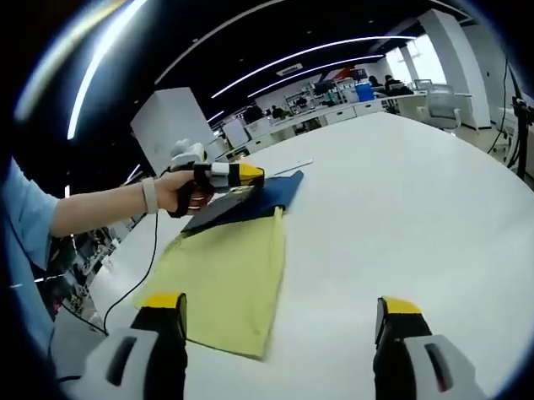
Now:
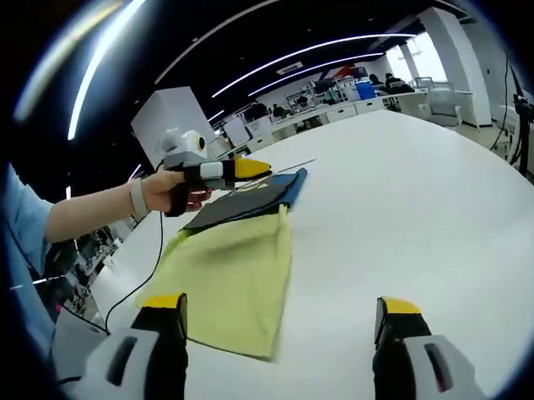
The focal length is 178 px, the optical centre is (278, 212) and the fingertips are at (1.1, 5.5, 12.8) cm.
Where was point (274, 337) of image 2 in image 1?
[266, 338]
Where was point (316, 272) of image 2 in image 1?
[309, 274]
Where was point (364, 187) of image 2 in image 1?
[359, 190]
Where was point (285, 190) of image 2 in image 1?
[281, 192]
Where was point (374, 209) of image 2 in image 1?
[368, 212]
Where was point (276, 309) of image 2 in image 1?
[269, 310]
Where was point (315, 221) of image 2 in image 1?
[309, 224]
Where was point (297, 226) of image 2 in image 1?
[292, 228]
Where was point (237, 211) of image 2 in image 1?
[234, 213]
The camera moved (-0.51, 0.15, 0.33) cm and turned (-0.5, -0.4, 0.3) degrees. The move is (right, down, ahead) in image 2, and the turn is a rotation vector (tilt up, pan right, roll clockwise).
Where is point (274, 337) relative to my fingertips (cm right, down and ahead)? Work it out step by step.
In image 1: (266, 338)
Lens distortion: too large to triangulate
Depth ≈ 13.0 cm
Right of the camera ≈ -0.3 cm
Down from the camera ≈ 11.1 cm
From the fingertips = (right, down, depth) - fingertips = (-0.3, 11.1, 13.0) - (1.1, 5.5, 12.8) = (-1.4, 5.6, 0.2) cm
Between the fingers? no
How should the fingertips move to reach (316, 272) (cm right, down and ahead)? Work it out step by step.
In image 1: (309, 274)
Lens distortion: small
Without the rotation = (309, 274) rotated by (0.5, 0.4, -0.3) degrees = (311, 272)
Parallax in x = 311 - 316 = -5 px, too small to triangulate
Depth ≈ 17.3 cm
Right of the camera ≈ 4.0 cm
Down from the camera ≈ 6.1 cm
From the fingertips = (right, down, depth) - fingertips = (4.0, 6.1, 17.3) - (1.1, 5.5, 12.8) = (2.9, 0.6, 4.5) cm
Between the fingers? no
